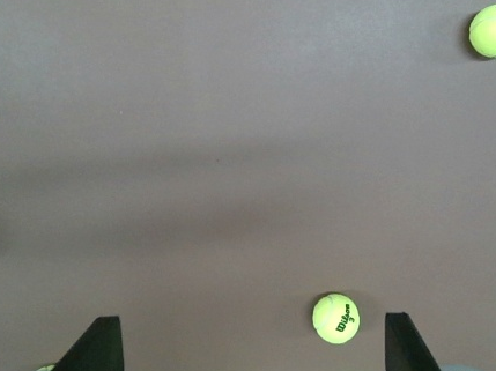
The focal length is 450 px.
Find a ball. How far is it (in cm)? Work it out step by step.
Pixel: (335, 318)
Opposite edges: (335, 292), (335, 343)
Apparent span = 343 - 292 = 51 px
Physical span ≈ 7.0 cm
Depth = focal length × physical span / apparent span = 450 × 7.0 / 51 = 61.8 cm
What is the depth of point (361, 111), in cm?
63.5
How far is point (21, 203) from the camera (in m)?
0.679
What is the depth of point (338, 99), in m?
0.633
